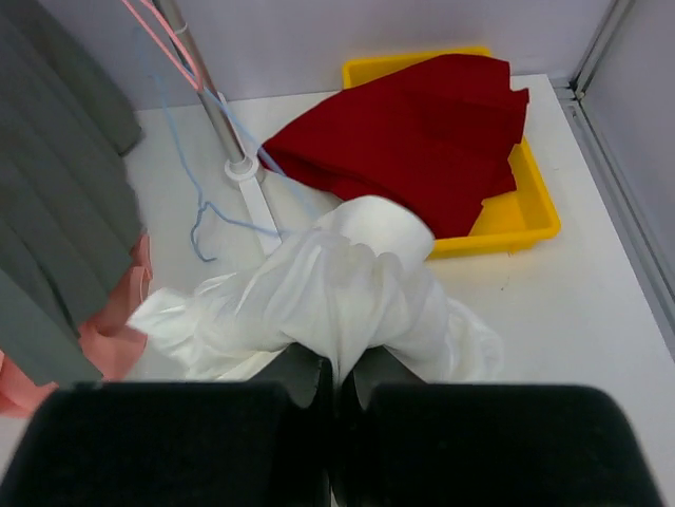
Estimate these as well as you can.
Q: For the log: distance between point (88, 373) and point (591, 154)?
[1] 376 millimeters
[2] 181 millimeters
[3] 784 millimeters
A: 3
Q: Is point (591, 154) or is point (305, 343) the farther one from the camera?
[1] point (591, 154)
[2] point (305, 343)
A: 1
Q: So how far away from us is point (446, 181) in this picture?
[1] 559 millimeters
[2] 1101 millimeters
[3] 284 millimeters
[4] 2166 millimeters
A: 1
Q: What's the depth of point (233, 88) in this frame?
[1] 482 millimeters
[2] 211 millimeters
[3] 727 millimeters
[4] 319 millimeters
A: 3
